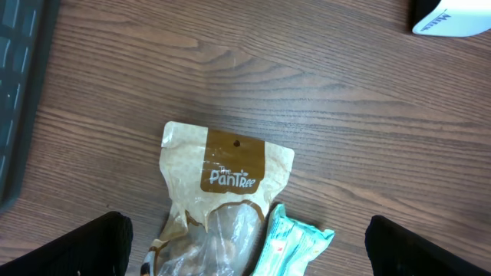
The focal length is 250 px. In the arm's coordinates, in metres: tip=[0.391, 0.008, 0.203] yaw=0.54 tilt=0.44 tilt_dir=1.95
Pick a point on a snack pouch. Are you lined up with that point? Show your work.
Snack pouch: pixel (225, 169)
Spot straight below the gripper: (233, 169)
Gap right in the picture ≈ -0.008 m
Gap up in the picture ≈ 0.000 m
Picture right, in the arm's axes = (cos(yaw), sin(yaw)) = (cos(0.54), sin(0.54)) = (0.858, 0.514)
Picture up, in the arm's axes = (-sin(yaw), cos(yaw)) = (-0.514, 0.858)
Move = gap right × picture right + gap up × picture up = -0.008 × (0.858, 0.514) + 0.000 × (-0.514, 0.858) = (-0.007, -0.004) m
Target = tip + move = (0.391, 0.008) + (-0.007, -0.004) = (0.384, 0.004) m
Length of the move = √((-0.007)² + (-0.004)²) = 0.008 m
Lined up (within 0.02 m)? 0.008 < 0.02, so yes
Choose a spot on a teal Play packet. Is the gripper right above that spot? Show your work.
Teal Play packet: pixel (297, 241)
Spot straight below the gripper: (233, 169)
Gap right in the picture ≈ 0.072 m
Gap up in the picture ≈ -0.085 m
Picture right, in the arm's axes = (cos(yaw), sin(yaw)) = (cos(0.54), sin(0.54)) = (0.858, 0.514)
Picture up, in the arm's axes = (-sin(yaw), cos(yaw)) = (-0.514, 0.858)
Move = gap right × picture right + gap up × picture up = 0.072 × (0.858, 0.514) + (-0.085) × (-0.514, 0.858) = (0.105, -0.036) m
Target = tip + move = (0.391, 0.008) + (0.105, -0.036) = (0.496, -0.028) m
Length of the move = √(0.105² + (-0.036)²) = 0.111 m
Lined up (within 0.02 m)? 0.111 ≥ 0.02, so no
